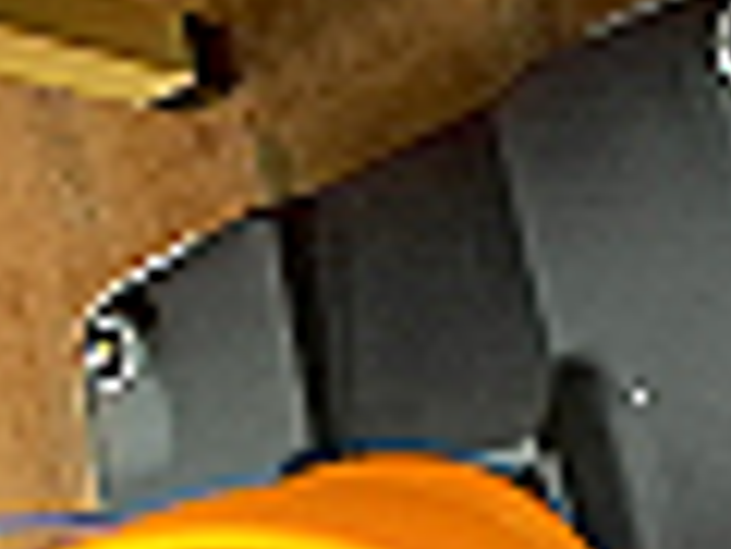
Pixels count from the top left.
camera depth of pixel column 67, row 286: 133.0 cm
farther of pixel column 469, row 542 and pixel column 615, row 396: pixel column 615, row 396
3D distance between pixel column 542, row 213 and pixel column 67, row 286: 82.7 cm
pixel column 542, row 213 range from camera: 63.8 cm
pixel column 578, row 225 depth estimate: 62.1 cm
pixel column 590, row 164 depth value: 62.0 cm
